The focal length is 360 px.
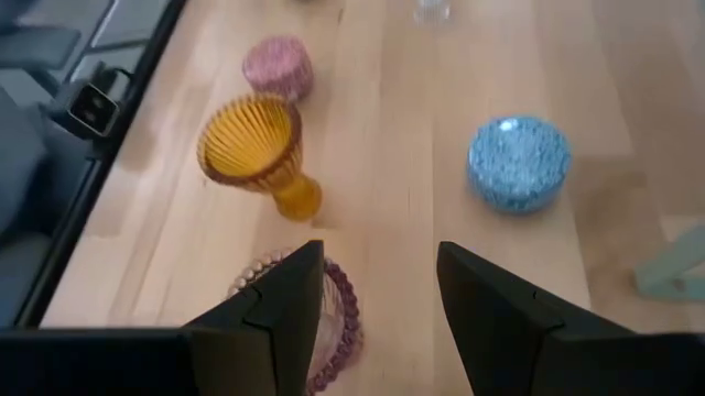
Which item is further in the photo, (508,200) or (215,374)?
(508,200)

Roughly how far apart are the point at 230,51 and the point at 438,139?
272mm

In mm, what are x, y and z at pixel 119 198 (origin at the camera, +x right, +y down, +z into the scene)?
(-226, 2, 347)

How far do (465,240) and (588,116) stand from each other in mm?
139

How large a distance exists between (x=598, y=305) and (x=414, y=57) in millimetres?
251

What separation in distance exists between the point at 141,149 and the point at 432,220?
0.307 meters

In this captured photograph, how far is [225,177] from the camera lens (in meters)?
0.213

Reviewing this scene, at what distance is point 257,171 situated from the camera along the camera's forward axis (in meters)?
0.215

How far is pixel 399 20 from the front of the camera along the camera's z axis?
0.369m

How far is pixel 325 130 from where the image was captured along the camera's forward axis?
12.76 inches

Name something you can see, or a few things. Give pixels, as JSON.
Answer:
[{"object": "mauve goblet", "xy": [335, 319]}]

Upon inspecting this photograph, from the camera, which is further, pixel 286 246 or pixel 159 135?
pixel 159 135

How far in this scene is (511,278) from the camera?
0.079m

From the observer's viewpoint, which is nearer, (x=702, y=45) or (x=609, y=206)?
(x=609, y=206)

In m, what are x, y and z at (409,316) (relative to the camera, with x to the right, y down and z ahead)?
(0.039, 0.080, 0.236)

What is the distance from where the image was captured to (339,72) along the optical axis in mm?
355

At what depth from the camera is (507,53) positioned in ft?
1.037

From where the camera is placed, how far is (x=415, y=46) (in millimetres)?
346
